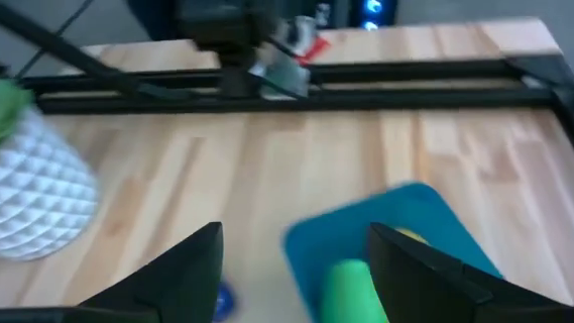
**Is the plant pot @ [25, 195] still farther away than 11 cm along the line the tool tip is pointing?
A. Yes
B. No**
A

**By how much, and which way, is the plant pot @ [25, 195] off to the side of the gripper?
A. 23.3 cm left
B. 23.3 cm right**
A

